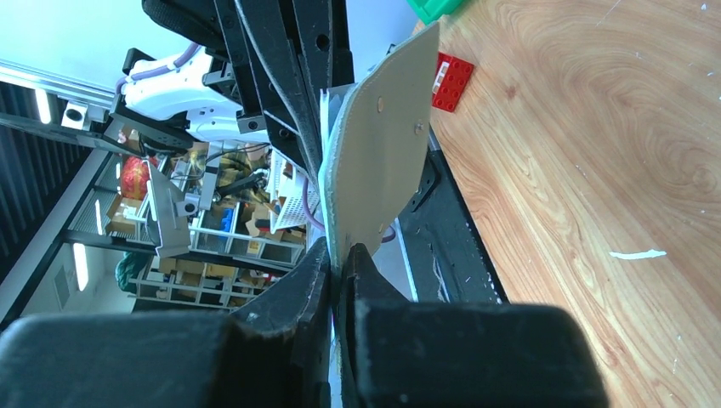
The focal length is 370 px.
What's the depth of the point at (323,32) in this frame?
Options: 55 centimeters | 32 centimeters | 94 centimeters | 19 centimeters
19 centimeters
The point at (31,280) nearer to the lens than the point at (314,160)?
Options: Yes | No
No
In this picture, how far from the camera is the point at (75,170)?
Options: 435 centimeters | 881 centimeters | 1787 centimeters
435 centimeters
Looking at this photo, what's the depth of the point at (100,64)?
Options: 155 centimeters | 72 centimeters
72 centimeters
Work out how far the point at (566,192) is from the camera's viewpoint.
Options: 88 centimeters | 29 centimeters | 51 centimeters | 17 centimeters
29 centimeters
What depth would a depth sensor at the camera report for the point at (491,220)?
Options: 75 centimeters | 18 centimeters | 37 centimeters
37 centimeters
